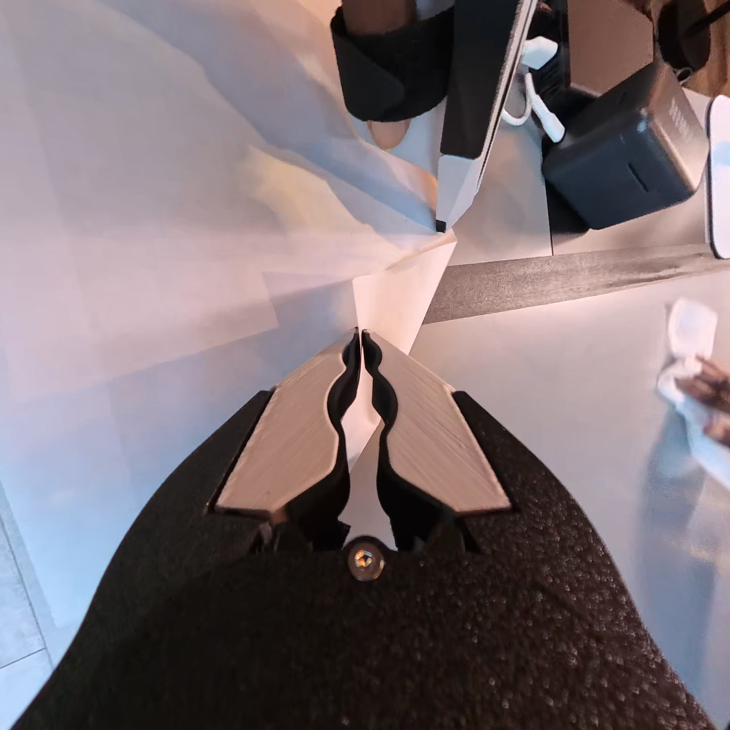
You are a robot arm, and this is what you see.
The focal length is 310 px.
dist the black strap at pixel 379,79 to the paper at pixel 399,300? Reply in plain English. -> ~9.2 centimeters
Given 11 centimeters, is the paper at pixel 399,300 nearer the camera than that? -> no
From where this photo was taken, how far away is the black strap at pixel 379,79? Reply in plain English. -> It's about 9.4 centimeters away.
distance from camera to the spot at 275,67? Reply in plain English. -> 13.8 centimeters from the camera.
